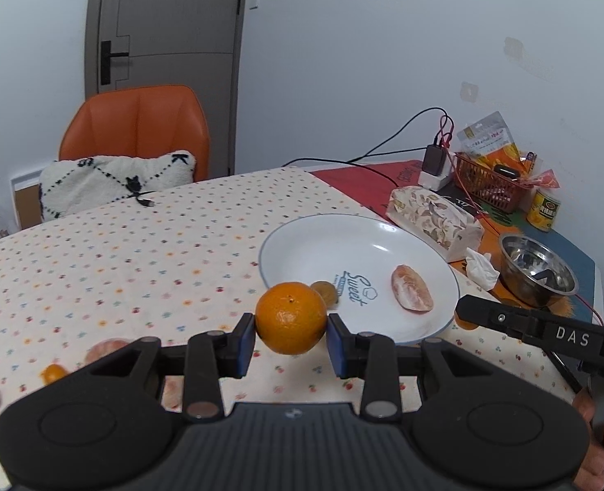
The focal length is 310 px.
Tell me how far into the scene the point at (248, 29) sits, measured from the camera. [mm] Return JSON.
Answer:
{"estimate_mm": 1394}
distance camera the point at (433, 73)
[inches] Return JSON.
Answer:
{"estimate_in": 30.1}
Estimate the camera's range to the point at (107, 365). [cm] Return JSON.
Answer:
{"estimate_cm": 7.5}
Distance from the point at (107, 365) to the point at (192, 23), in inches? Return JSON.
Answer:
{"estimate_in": 70.7}
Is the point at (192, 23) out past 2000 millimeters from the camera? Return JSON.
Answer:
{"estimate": false}
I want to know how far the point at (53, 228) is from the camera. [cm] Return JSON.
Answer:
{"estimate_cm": 35.2}
